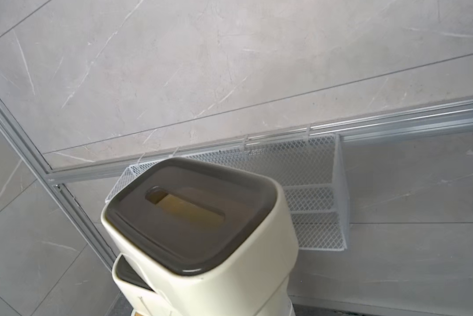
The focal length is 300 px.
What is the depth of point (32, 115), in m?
0.72
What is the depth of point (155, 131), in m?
0.60
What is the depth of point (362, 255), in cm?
59.2
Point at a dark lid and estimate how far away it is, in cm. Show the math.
Location: (193, 207)
Edge pixels: (147, 254), (225, 167)
Size in the image = √((225 − 147)² + (254 − 167)²) = 117 px
Actual size ≈ 10.8 cm
Depth = focal length × actual size / size in the image = 300 × 10.8 / 117 = 27.7 cm
